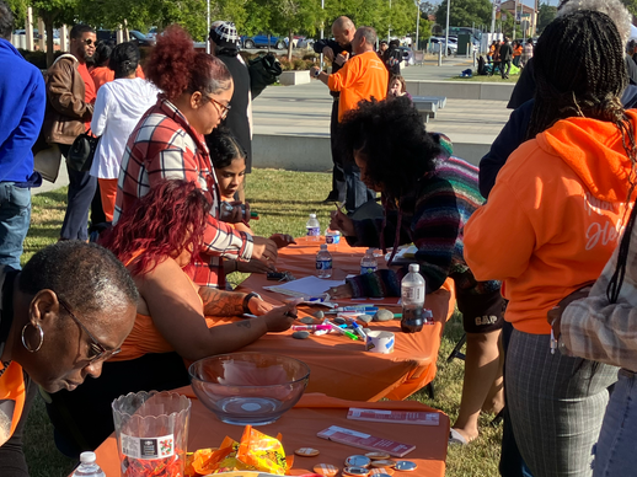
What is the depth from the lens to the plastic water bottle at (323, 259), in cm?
393.8
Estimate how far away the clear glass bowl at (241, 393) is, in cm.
240.4
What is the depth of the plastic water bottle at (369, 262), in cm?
383.6
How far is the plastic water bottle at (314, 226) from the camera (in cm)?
473.0
